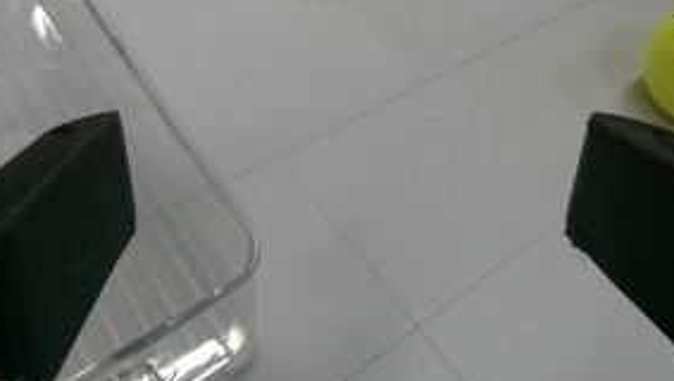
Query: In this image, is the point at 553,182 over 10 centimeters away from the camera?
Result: yes
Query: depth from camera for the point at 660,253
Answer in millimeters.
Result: Estimated at 79 millimeters.
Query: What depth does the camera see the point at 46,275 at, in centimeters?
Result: It's about 6.9 centimeters away.
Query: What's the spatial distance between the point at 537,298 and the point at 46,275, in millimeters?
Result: Looks like 181 millimeters.
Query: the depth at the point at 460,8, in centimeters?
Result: 29.8 centimeters.
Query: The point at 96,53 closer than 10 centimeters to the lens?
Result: no
